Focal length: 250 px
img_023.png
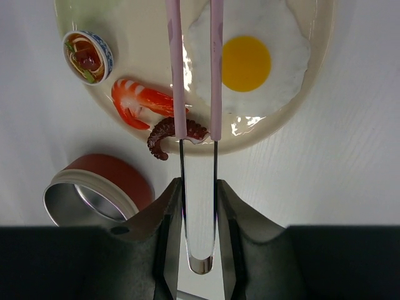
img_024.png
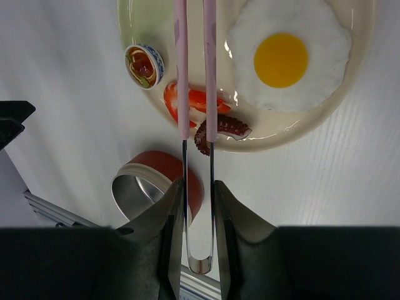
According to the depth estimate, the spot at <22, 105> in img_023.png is 276 millimeters from the camera.
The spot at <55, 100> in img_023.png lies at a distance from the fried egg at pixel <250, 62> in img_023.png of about 210 millimeters.
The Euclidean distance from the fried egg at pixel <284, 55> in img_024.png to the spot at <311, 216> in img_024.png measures 173 millimeters.
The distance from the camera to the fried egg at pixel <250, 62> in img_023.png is 174 millimeters.
